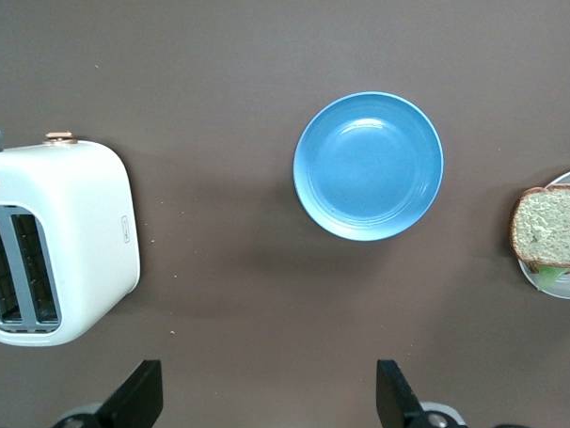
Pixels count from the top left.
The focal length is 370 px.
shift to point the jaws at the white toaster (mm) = 234 to the left / 12 up
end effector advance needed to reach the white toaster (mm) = 226
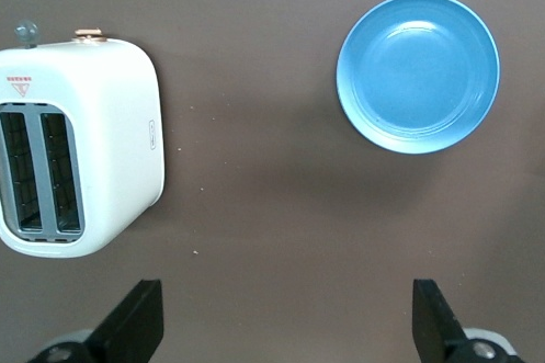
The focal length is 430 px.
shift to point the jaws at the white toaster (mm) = 231 to the left / 55 up
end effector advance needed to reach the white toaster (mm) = 249
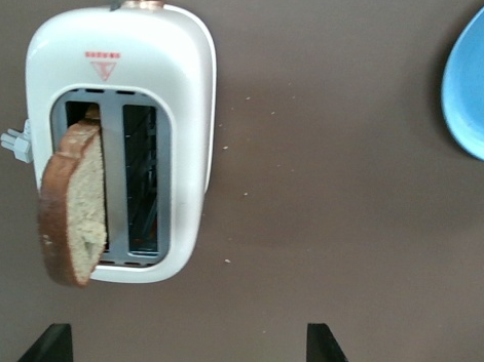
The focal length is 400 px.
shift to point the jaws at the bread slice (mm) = 82 to the left / 38 up
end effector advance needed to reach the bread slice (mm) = 93
